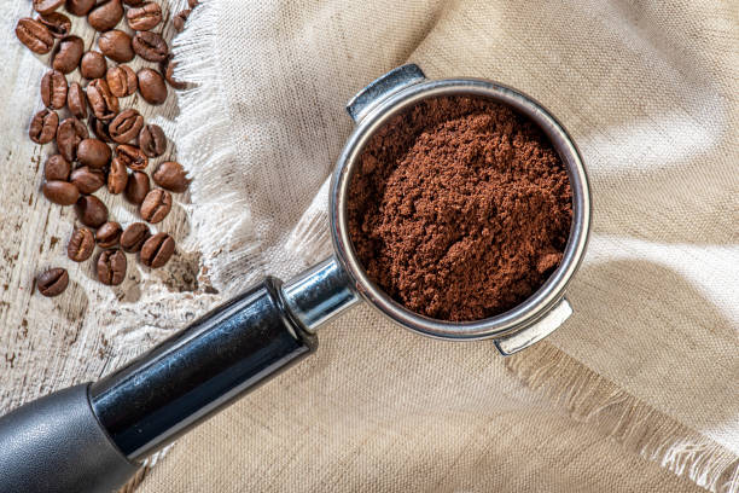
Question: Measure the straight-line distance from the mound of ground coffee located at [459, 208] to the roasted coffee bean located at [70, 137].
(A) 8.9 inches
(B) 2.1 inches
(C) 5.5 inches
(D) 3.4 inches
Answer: (C) 5.5 inches

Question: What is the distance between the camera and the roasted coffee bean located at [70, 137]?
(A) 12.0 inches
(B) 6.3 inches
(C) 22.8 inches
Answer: (A) 12.0 inches

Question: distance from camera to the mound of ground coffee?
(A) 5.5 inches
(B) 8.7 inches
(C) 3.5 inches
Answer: (B) 8.7 inches

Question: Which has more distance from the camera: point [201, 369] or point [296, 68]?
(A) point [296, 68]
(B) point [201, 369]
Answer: (A) point [296, 68]

